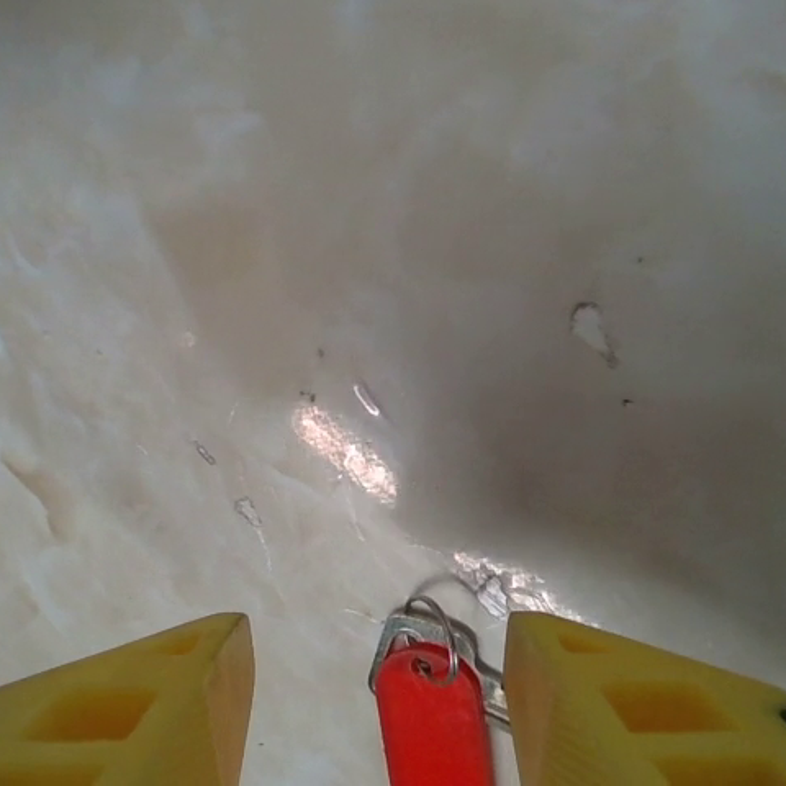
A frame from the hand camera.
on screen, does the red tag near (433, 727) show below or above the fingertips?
below
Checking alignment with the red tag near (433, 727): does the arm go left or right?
right
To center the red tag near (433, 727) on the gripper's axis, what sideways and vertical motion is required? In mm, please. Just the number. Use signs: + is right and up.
(11, -43)
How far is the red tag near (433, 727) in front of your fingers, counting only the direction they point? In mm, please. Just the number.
19
